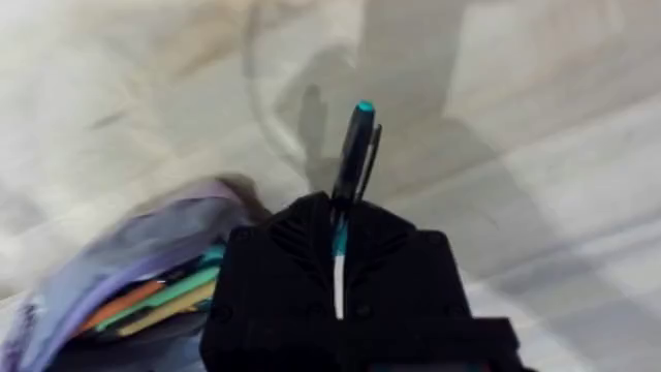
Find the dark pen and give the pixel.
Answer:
(353,150)

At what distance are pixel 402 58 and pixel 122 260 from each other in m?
0.20

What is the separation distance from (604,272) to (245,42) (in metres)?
0.31

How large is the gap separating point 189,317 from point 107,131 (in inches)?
5.84

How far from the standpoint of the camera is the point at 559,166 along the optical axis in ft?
0.85

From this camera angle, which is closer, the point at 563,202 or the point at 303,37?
the point at 303,37

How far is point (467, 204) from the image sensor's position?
0.894ft

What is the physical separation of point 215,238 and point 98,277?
0.212 feet

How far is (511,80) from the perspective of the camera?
9.44 inches

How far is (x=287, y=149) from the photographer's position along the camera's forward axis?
267 millimetres

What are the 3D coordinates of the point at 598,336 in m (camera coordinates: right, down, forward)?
(0.213, 0.126, 0.305)

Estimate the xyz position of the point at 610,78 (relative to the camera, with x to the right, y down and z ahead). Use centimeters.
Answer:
(17.2, -6.4, 23.5)

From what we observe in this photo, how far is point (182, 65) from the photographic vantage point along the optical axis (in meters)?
0.25

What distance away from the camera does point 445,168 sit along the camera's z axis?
0.26 m

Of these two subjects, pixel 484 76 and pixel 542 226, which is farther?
pixel 542 226

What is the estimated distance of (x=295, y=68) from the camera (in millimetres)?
246

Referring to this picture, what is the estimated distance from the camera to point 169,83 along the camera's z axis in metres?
0.26
